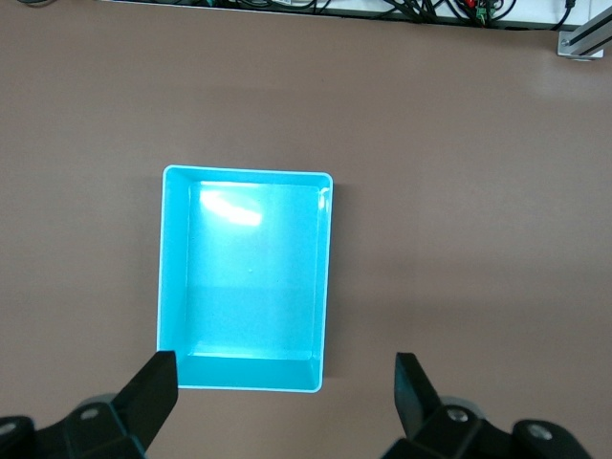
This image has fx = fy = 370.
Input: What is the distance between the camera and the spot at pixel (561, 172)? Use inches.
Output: It's 25.6 in away.
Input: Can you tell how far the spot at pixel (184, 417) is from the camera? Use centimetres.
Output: I'd say 63.6 cm.
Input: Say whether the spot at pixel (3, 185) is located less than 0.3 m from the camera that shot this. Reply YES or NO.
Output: NO
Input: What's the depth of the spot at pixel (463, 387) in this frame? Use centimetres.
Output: Around 65.6 cm.
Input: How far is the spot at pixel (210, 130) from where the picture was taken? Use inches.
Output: Looks like 24.5 in.
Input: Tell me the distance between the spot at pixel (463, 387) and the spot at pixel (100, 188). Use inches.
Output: Around 28.2 in.
